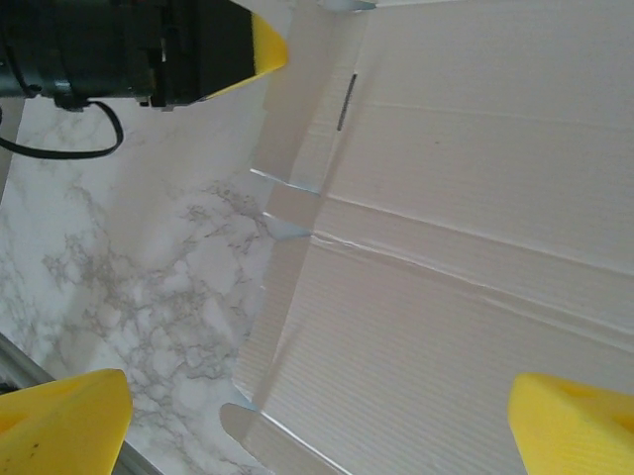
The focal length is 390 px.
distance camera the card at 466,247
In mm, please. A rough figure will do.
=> 214 millimetres
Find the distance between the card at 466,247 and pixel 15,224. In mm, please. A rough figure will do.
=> 573 millimetres
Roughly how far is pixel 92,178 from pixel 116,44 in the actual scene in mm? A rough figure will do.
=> 270 millimetres
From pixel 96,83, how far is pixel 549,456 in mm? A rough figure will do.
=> 248 millimetres
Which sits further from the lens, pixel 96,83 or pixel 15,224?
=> pixel 15,224
